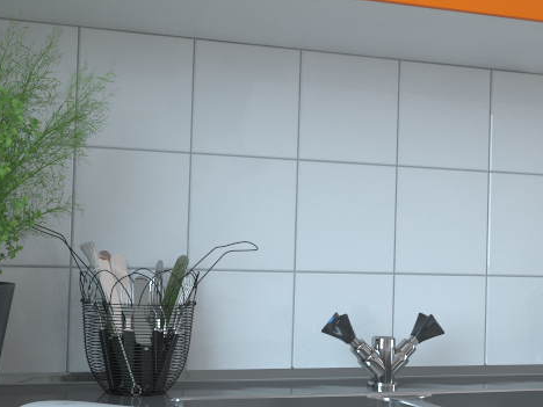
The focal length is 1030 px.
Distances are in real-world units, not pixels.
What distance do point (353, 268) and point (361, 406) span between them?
28cm

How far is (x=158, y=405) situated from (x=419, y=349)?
23.0 inches

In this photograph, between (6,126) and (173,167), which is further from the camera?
(173,167)

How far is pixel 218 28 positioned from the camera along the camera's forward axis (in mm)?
1577

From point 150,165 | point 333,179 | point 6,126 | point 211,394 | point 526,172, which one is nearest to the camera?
point 6,126

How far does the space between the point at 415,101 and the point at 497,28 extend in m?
0.30

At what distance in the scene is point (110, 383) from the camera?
1.44m

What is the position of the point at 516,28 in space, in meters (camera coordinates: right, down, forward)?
(0.36, -0.26, 1.52)

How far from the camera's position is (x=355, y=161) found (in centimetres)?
175

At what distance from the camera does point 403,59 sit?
1.80 metres

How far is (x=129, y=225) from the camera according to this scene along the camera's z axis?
160 centimetres

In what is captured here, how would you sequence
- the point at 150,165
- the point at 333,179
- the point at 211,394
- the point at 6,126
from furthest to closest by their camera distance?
the point at 333,179
the point at 150,165
the point at 211,394
the point at 6,126

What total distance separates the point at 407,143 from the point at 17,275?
2.30 feet

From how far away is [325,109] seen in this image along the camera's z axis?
1.74 metres

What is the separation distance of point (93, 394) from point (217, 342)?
27 cm

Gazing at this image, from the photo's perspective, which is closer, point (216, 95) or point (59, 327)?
point (59, 327)

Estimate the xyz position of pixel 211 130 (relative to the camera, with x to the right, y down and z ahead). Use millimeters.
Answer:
(-97, -118, 1659)

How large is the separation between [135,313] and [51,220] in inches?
7.5

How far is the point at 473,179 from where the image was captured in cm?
184

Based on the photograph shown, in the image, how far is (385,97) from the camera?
178 centimetres

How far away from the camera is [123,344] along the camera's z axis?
1482 millimetres

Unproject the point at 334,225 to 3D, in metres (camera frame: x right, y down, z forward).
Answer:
(0.11, 0.04, 1.74)

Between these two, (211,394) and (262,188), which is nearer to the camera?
(211,394)
